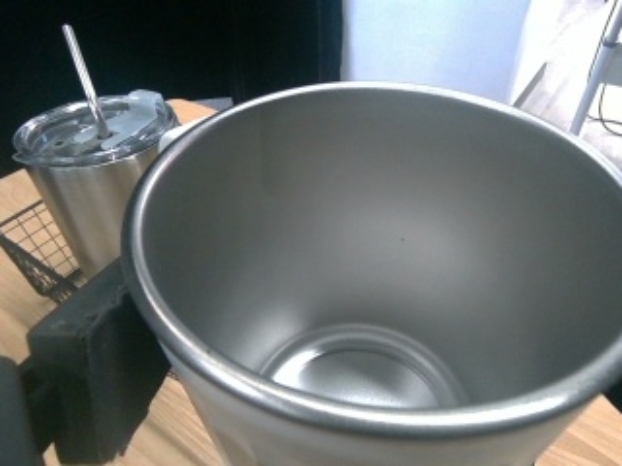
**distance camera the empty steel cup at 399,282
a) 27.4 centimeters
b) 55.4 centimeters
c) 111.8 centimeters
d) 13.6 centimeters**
d)

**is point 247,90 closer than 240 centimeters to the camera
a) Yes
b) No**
a)

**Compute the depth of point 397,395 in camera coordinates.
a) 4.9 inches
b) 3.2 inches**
a)

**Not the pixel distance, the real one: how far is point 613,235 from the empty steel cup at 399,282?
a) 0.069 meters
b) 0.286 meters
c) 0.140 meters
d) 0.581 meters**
a)

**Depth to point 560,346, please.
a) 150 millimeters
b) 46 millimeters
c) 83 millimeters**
c)

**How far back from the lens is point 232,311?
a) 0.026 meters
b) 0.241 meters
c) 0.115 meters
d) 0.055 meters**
c)

